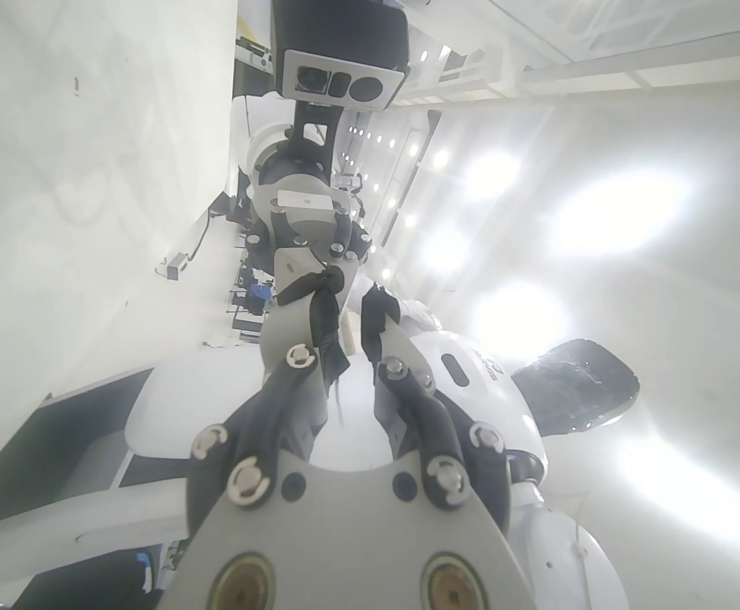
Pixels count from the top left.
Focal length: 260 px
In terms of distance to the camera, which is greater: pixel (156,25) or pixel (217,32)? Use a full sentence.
Seen from the camera, of pixel (156,25) and pixel (217,32) the further one is pixel (217,32).

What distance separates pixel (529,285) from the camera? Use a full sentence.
The z-distance from the camera to pixel (529,285) is 4157 millimetres.

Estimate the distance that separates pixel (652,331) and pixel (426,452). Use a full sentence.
Measured in 3D, the distance from pixel (652,331) to pixel (426,452) is 4613 millimetres.

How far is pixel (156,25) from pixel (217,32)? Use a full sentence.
The real-world distance between pixel (156,25) and pixel (217,32) is approximately 234 millimetres.

